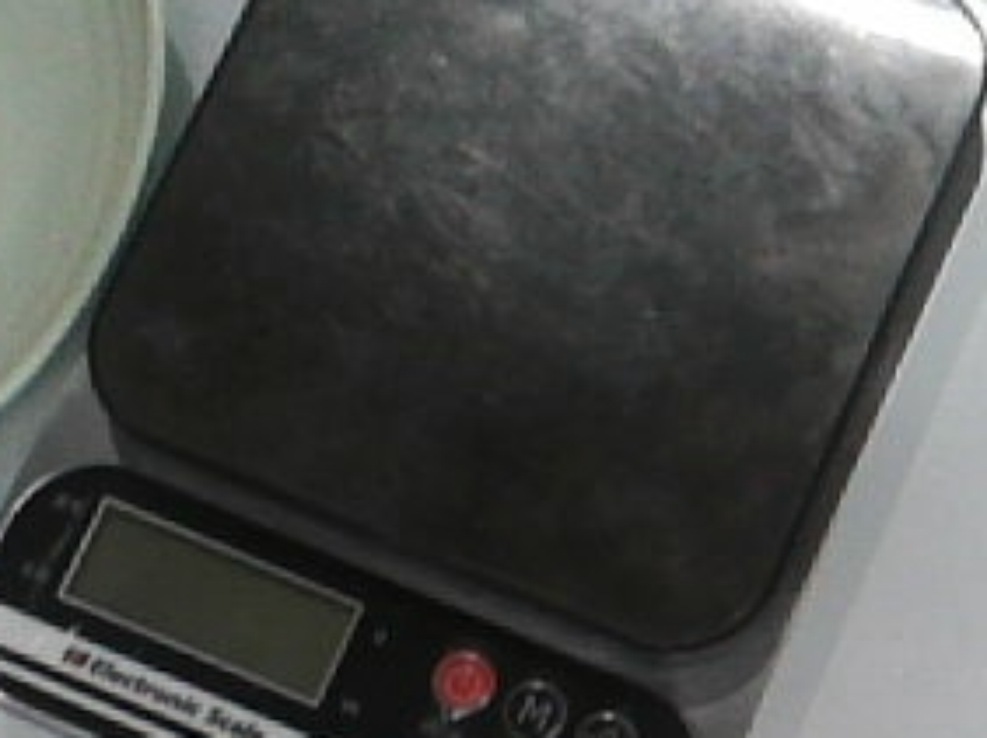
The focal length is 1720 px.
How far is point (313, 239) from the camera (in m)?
0.322
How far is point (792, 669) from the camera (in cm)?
34.5
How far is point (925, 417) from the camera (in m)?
0.354
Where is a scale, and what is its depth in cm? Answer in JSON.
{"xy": [526, 271], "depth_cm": 32.0}
